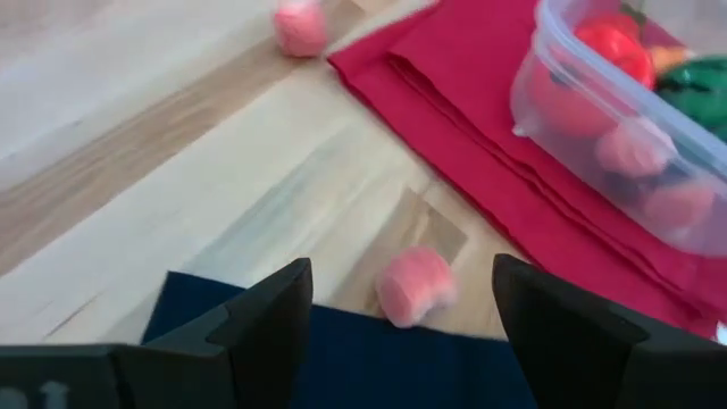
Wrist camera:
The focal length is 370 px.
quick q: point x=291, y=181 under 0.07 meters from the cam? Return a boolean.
false
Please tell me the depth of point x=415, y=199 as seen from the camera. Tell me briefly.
It's 0.189 meters away.
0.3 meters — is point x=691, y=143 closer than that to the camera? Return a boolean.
true
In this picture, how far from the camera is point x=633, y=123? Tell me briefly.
Its depth is about 0.159 meters.
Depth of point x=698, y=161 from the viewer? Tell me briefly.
Around 0.152 meters.
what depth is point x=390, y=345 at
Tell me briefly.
0.155 meters.
